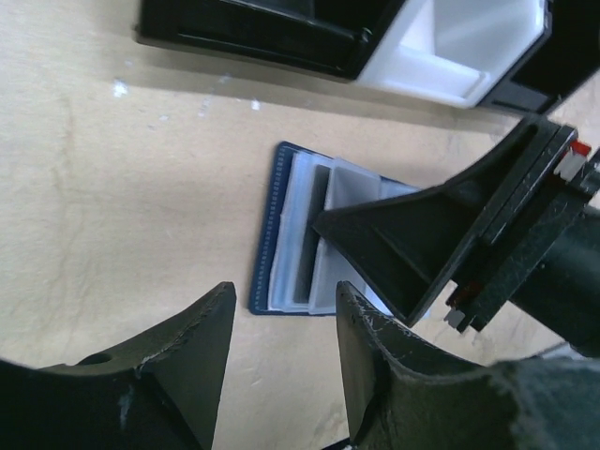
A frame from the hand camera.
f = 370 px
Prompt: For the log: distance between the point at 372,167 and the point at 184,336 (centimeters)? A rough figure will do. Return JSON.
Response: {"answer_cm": 21}

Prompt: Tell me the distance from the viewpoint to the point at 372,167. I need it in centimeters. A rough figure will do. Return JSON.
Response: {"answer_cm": 27}

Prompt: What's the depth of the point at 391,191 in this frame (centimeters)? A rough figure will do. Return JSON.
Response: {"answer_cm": 26}

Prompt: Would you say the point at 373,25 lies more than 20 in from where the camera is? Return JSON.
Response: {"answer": false}

